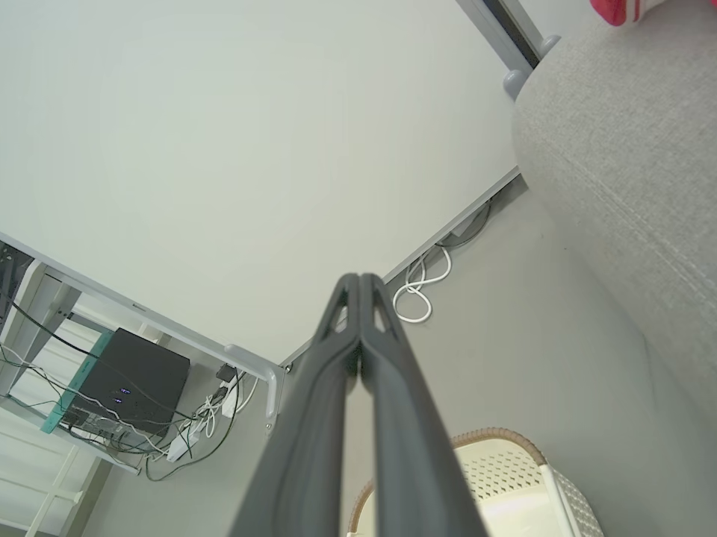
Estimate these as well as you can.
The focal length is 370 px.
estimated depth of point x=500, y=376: 616 mm
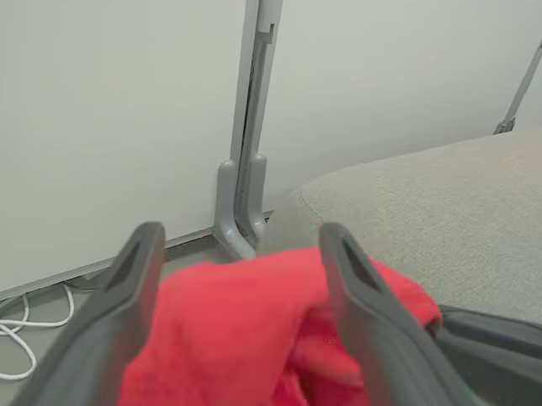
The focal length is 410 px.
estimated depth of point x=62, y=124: 599 mm
